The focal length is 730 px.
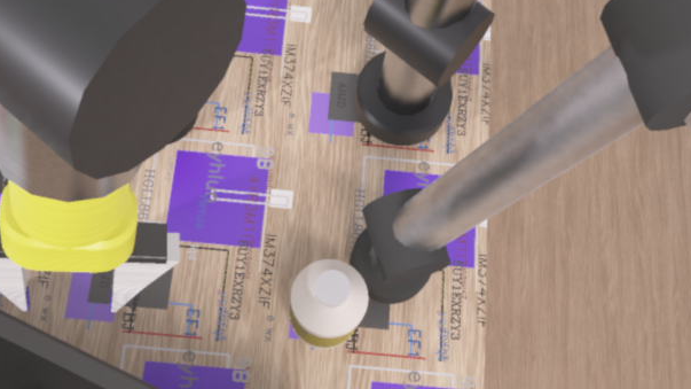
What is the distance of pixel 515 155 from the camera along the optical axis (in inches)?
19.25

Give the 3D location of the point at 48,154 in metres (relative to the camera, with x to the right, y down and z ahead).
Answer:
(-0.105, -0.014, 0.257)

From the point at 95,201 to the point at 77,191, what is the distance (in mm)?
19

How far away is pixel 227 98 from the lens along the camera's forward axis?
80.9 cm

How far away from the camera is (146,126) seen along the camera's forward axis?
0.25m

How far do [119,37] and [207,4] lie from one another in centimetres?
3.8

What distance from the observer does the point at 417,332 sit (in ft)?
2.44

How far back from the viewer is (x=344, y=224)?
30.42 inches

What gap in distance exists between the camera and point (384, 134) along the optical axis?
2.575 feet

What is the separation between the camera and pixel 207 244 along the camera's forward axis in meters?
0.75

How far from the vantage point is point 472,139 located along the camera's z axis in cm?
81.6

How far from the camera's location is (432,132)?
0.79 meters

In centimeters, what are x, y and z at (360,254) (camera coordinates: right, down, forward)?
(1.5, 5.9, 72.8)

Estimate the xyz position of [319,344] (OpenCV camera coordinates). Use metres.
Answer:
(-0.025, 0.144, 0.699)
